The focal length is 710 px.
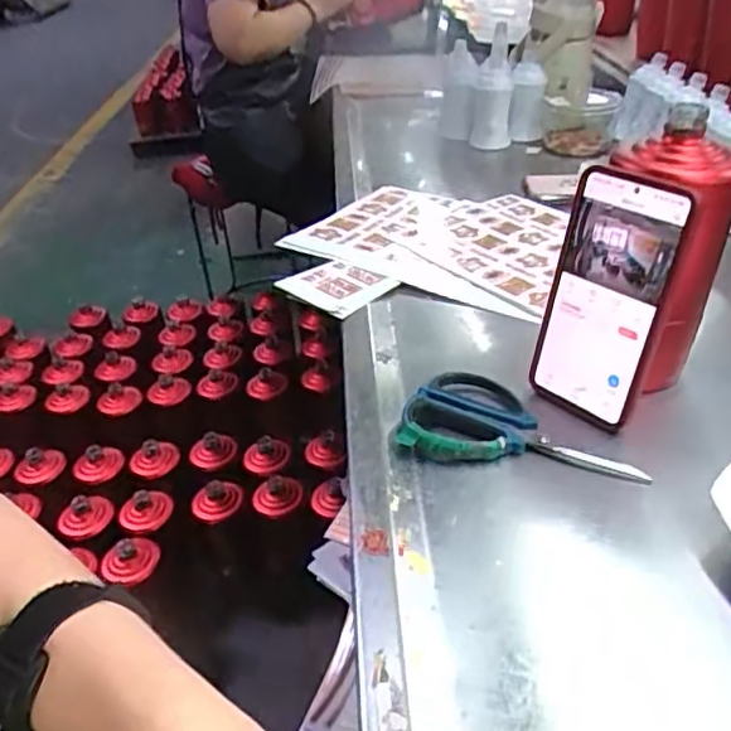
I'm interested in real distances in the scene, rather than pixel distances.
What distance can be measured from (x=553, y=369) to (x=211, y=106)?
3.972 ft

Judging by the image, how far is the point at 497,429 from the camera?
1.614 feet

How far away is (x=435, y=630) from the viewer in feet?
1.208

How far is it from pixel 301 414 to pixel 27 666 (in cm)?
97.0

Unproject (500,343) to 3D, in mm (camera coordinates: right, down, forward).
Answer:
(120, -19, 625)

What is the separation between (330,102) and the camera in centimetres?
132.9

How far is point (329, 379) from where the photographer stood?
50.98 inches

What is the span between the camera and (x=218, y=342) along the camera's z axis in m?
1.427

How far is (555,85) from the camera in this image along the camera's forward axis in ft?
3.812

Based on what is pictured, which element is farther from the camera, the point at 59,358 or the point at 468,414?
the point at 59,358

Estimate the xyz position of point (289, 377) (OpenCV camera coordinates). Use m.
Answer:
(-0.139, 0.022, 1.291)

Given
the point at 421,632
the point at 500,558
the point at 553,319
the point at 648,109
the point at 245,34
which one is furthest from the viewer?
the point at 245,34

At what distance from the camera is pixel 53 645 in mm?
257

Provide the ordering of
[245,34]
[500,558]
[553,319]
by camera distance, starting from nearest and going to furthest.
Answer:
[500,558]
[553,319]
[245,34]

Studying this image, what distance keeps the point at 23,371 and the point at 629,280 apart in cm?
124.8

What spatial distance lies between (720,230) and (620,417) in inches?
5.62

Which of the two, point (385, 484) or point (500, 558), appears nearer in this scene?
point (500, 558)

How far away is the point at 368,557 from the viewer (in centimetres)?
40.7

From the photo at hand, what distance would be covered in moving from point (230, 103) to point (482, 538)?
4.214 ft

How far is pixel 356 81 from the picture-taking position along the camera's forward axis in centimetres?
139.5

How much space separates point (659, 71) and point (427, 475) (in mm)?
891

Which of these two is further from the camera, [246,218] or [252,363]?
[246,218]

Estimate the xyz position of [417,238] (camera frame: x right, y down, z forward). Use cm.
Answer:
(5.6, -13.7, 76.3)
